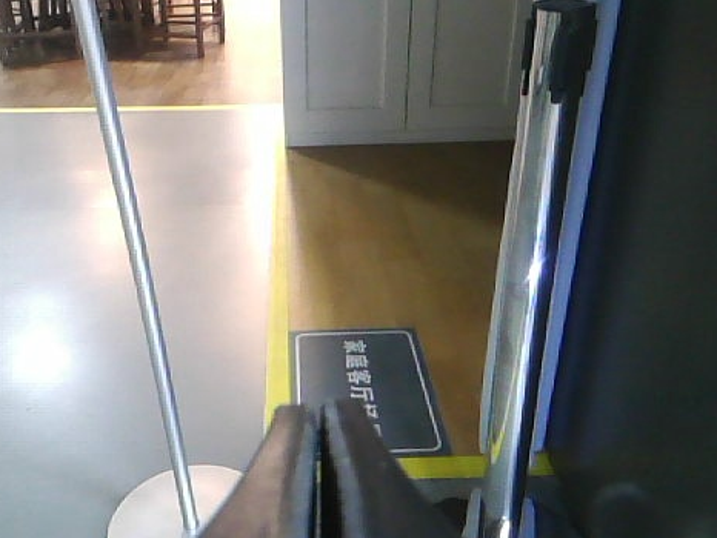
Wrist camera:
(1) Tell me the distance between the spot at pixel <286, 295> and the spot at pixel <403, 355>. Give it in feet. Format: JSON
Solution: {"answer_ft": 1.3}
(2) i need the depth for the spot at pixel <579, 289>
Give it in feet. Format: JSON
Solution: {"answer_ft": 3.8}
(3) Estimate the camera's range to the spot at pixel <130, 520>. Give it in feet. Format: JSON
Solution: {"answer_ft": 4.1}
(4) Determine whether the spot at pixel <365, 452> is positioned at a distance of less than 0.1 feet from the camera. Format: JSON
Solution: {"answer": false}
